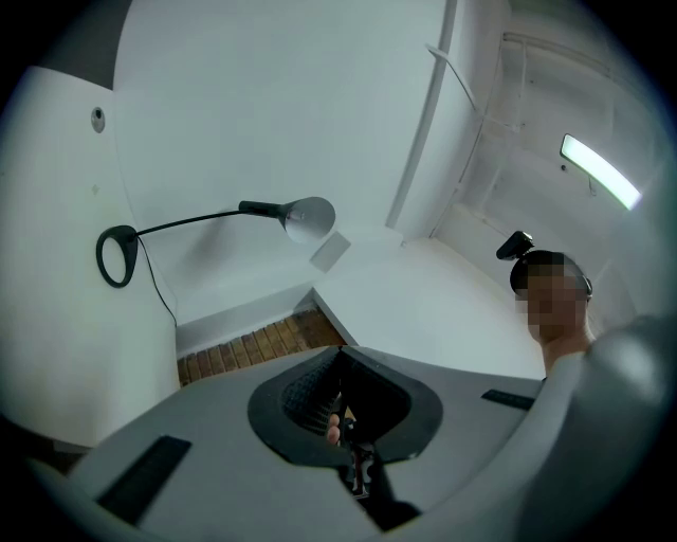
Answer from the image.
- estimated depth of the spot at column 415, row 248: 133.3 cm
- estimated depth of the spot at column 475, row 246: 132.3 cm
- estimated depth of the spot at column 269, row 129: 38.5 cm
